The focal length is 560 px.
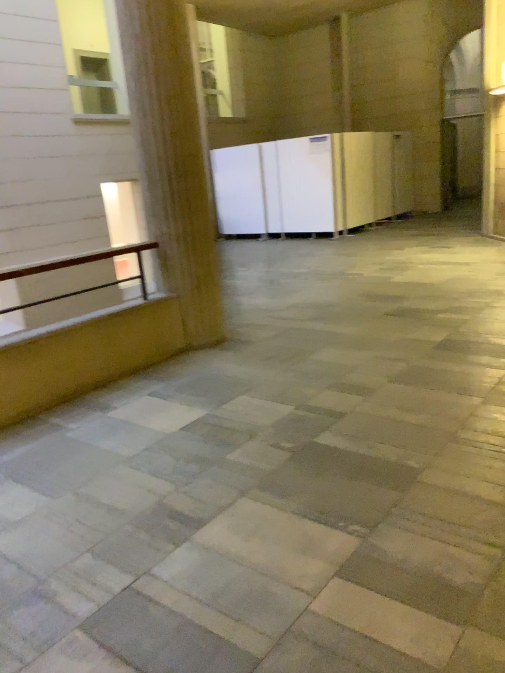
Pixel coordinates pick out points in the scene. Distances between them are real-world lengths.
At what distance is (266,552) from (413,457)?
950mm

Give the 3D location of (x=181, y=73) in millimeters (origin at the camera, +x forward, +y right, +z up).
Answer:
(4242, -528, 1934)

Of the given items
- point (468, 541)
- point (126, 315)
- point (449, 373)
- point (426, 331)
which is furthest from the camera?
point (426, 331)

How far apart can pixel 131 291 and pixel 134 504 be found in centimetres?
240

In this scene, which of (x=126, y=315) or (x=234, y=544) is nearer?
(x=234, y=544)

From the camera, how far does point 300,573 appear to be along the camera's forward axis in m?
2.00

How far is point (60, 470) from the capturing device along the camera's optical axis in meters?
2.89

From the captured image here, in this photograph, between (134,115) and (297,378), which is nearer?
(297,378)

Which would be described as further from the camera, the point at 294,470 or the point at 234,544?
the point at 294,470

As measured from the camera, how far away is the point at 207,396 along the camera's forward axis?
3.70 metres

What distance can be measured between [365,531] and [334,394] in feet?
4.58

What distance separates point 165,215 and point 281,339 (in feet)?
4.53

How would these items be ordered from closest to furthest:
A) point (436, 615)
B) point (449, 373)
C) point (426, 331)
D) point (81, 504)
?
point (436, 615) → point (81, 504) → point (449, 373) → point (426, 331)

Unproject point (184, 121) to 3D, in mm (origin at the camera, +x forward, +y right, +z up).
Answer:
(4301, -516, 1598)

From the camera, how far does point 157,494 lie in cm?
259

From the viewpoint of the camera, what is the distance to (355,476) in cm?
259

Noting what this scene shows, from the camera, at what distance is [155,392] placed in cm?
388

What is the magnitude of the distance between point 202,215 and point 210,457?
233 centimetres

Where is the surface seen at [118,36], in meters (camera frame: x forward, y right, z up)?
(4.16, -0.99, 2.17)

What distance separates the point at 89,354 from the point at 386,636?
291 cm

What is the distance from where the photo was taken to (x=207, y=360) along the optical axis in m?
4.40

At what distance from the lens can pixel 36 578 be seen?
2096 millimetres

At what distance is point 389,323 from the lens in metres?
4.86
